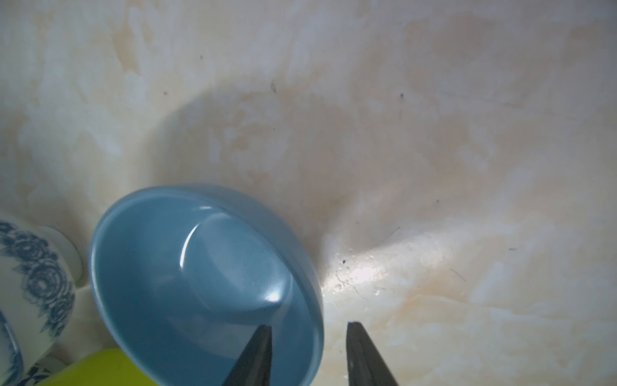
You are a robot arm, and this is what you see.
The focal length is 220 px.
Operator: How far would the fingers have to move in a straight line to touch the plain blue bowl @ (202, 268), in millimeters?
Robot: 82
